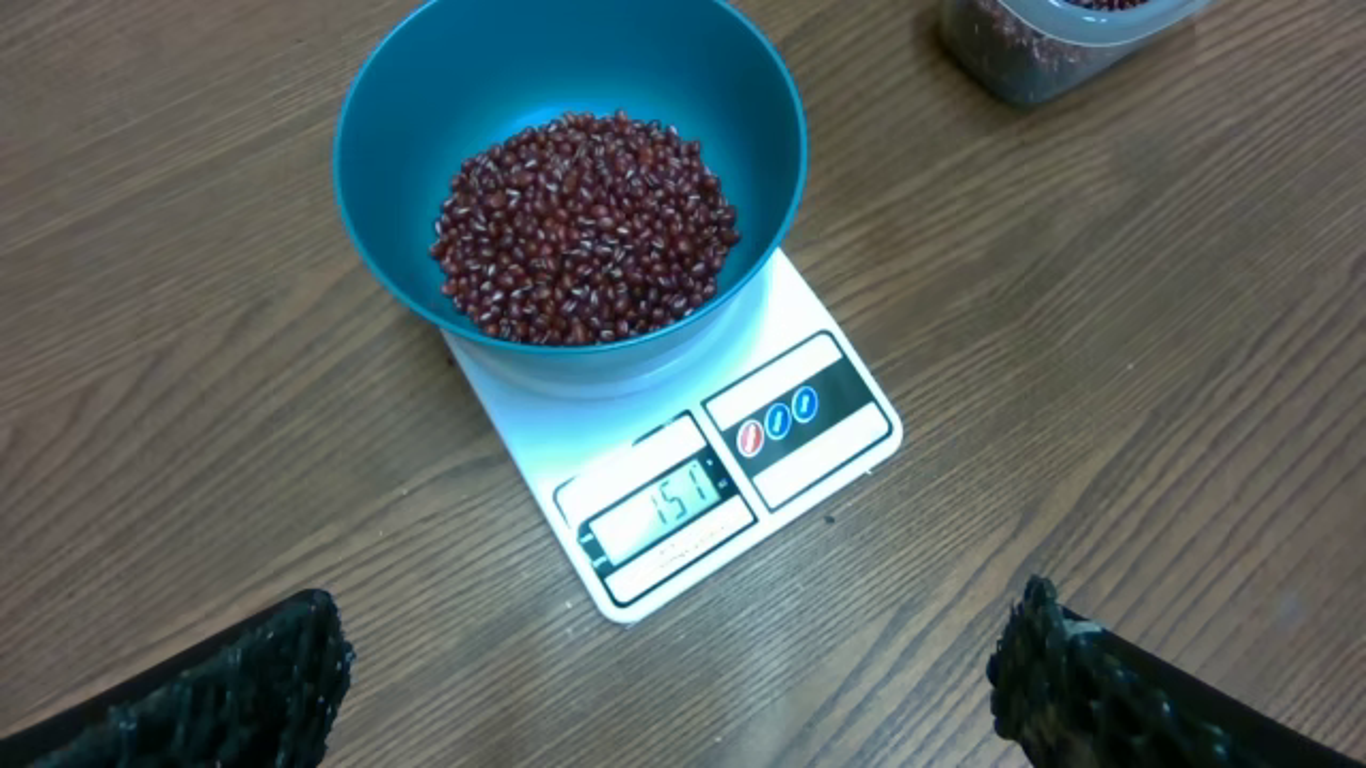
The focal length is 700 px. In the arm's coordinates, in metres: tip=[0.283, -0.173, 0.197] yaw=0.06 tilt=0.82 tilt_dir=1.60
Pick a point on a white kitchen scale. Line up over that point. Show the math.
White kitchen scale: pixel (675, 455)
Going straight down, the gripper lands at: (666, 643)
Offset right in the image ~ 0.003 m
Offset up in the image ~ 0.075 m
Image right, in the arm's axes = (cos(yaw), sin(yaw)) = (cos(0.06), sin(0.06)) = (0.998, 0.060)
Image up, in the arm's axes = (-sin(yaw), cos(yaw)) = (-0.060, 0.998)
Move = offset right * image right + offset up * image up = 0.003 * (0.998, 0.060) + 0.075 * (-0.060, 0.998) = (-0.002, 0.075) m
Target = tip + move = (0.283, -0.173) + (-0.002, 0.075) = (0.281, -0.098) m
Length of the move = sqrt((-0.002)**2 + 0.075**2) = 0.075 m
Lined up already (within 0.02 m)? 0.075 >= 0.02, so no
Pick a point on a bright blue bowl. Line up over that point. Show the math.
Bright blue bowl: pixel (491, 65)
Going straight down, the gripper lands at: (666, 643)
Offset right in the image ~ -0.078 m
Offset up in the image ~ 0.229 m
Image right, in the arm's axes = (cos(yaw), sin(yaw)) = (cos(0.06), sin(0.06)) = (0.998, 0.060)
Image up, in the arm's axes = (-sin(yaw), cos(yaw)) = (-0.060, 0.998)
Move = offset right * image right + offset up * image up = -0.078 * (0.998, 0.060) + 0.229 * (-0.060, 0.998) = (-0.092, 0.224) m
Target = tip + move = (0.283, -0.173) + (-0.092, 0.224) = (0.191, 0.051) m
Length of the move = sqrt((-0.092)**2 + 0.224**2) = 0.242 m
Lined up already (within 0.02 m)? 0.242 >= 0.02, so no
